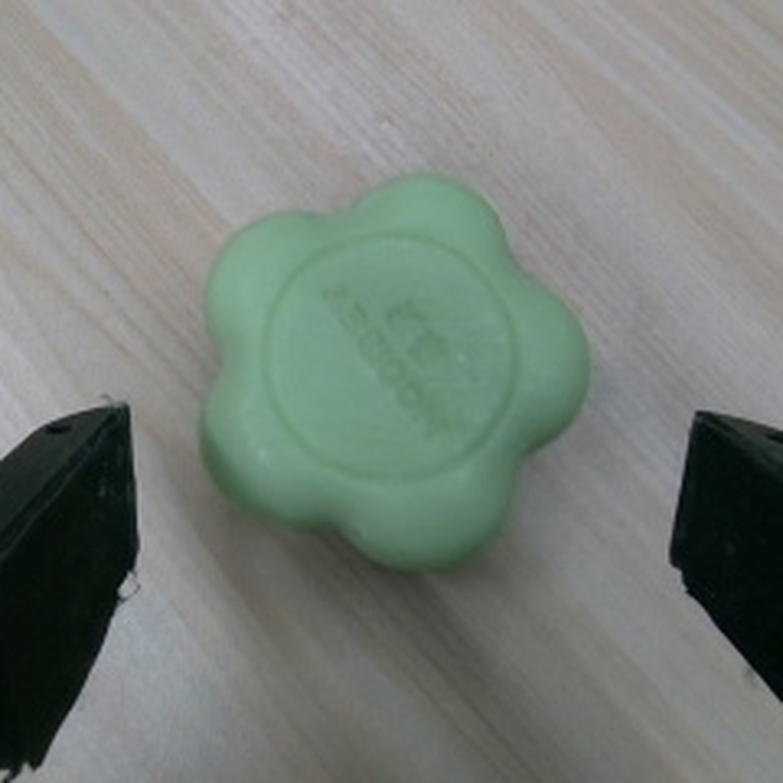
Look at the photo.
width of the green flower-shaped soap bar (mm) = 59
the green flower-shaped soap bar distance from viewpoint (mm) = 107
